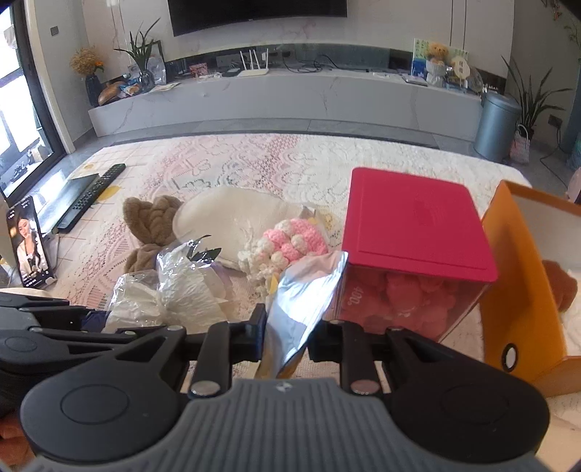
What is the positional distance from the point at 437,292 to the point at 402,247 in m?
0.048

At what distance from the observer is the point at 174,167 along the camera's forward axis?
495 mm

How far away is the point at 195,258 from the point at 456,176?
1.535 feet

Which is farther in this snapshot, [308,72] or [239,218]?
[308,72]

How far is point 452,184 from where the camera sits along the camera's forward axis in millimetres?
218

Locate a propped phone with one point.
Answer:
(31,246)

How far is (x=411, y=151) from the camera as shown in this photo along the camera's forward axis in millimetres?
487

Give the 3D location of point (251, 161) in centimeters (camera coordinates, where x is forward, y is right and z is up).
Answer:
(47.8, -6.7, 15.6)

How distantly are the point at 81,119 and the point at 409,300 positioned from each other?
2.911 meters

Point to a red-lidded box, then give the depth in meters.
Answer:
(414, 218), 0.189 meters

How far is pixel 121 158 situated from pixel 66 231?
0.267 metres

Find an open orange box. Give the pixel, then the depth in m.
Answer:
(515,275), 0.187 m

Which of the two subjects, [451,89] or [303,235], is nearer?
[303,235]

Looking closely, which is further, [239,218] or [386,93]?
[386,93]

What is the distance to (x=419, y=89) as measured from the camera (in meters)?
1.262

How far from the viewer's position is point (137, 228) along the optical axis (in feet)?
0.905

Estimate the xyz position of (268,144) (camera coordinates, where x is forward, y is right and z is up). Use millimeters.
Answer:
(523, -40, 206)

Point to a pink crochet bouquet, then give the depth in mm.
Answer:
(290, 243), 279 mm

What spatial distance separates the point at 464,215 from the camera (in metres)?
0.188

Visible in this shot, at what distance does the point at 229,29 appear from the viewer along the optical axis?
1.389m

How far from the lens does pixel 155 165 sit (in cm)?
51.6
